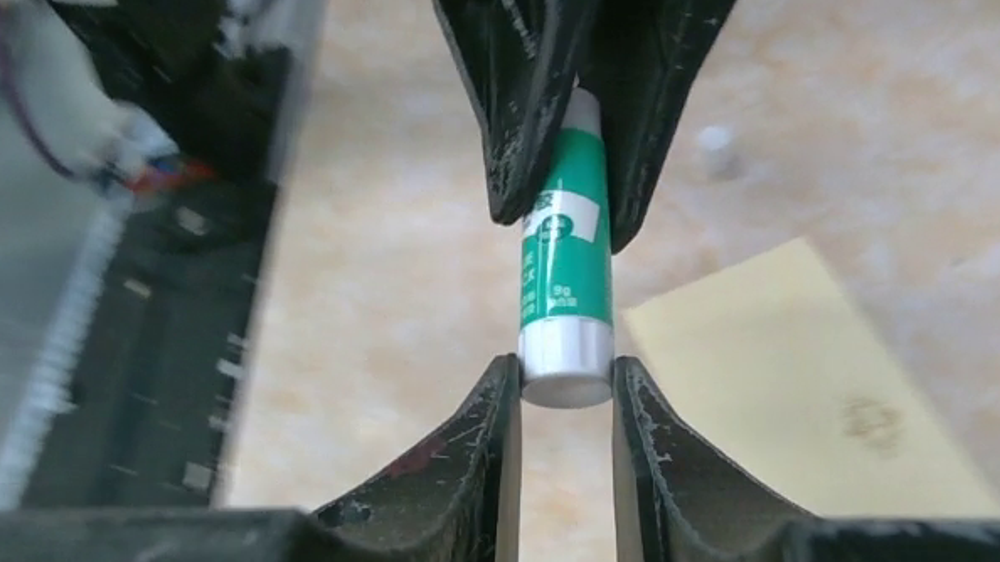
Planning a pinch grasp on the small white cap at (563, 344): how wide is it? That'd be about 1.6 cm.
